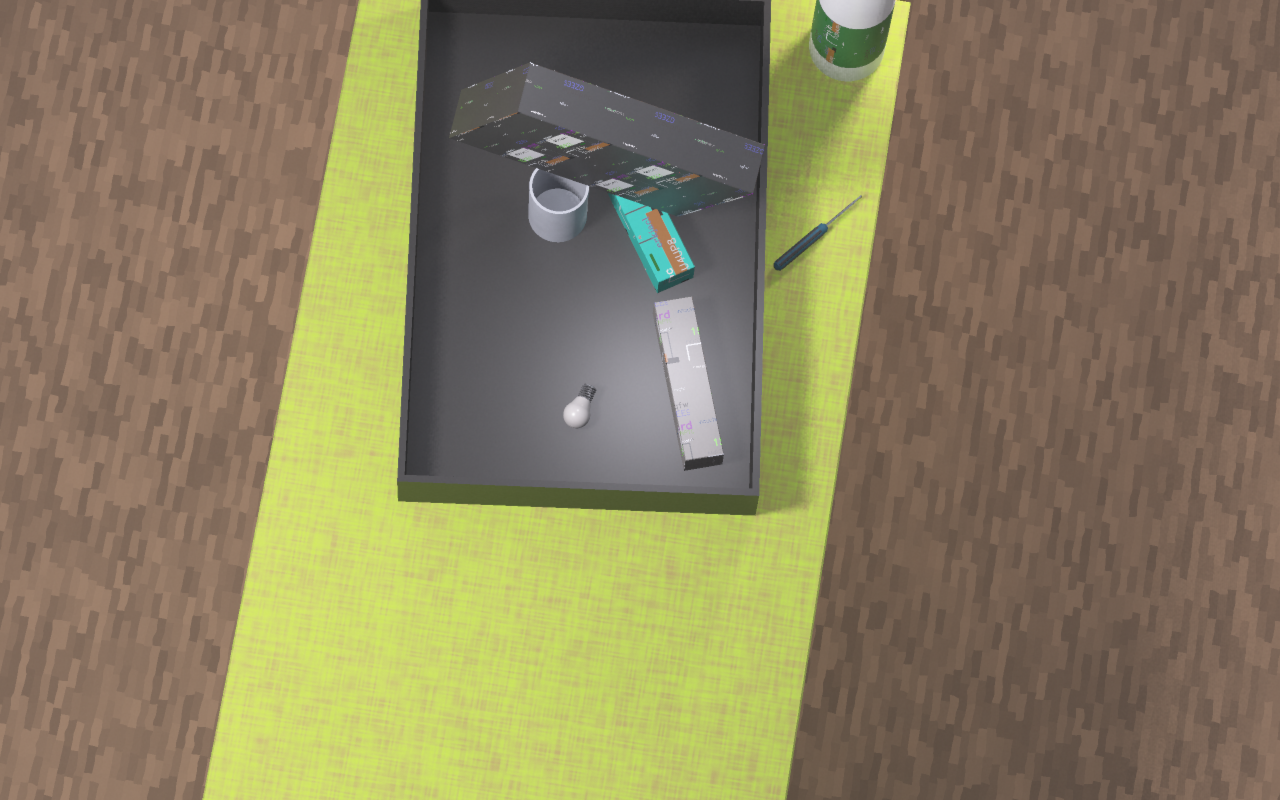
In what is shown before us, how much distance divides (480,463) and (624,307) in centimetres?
24.7

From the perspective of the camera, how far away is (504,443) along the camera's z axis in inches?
213.30

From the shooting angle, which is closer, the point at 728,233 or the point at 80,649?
the point at 728,233

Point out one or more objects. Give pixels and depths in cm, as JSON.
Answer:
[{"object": "box", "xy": [688, 383], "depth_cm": 540.7}, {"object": "bulb", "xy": [579, 408], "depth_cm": 540.3}]

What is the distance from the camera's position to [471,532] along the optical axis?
17.673 feet

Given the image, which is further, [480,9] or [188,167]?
[188,167]

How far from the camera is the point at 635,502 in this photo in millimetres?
5371

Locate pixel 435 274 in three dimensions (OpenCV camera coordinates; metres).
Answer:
(-0.232, -0.142, 5.479)

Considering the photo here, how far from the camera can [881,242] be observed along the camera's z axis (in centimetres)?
620.9

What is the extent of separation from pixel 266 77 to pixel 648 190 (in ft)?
3.353

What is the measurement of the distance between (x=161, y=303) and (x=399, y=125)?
72.1 centimetres

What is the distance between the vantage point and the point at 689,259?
5455 mm

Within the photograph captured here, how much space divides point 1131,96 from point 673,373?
112.3 cm

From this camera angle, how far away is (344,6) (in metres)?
6.286

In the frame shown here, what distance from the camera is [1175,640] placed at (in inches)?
238.36

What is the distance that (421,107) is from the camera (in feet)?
17.929

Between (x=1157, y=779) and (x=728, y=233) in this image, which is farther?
(x=1157, y=779)

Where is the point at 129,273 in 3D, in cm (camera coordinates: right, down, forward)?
(-65.1, -16.1, 615.9)
